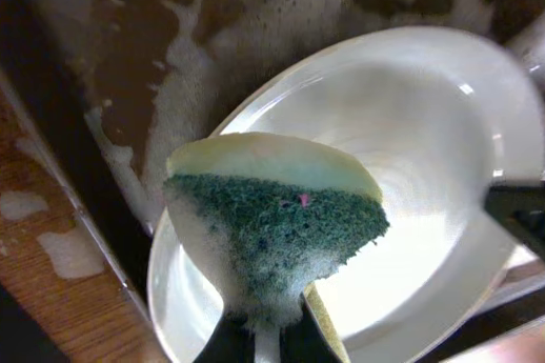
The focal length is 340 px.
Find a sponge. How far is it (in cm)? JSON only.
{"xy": [274, 198], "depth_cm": 7.7}
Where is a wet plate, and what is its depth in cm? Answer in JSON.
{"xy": [411, 96], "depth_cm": 14.6}
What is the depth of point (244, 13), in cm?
11.6
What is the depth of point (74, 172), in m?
0.119
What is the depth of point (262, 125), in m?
0.134
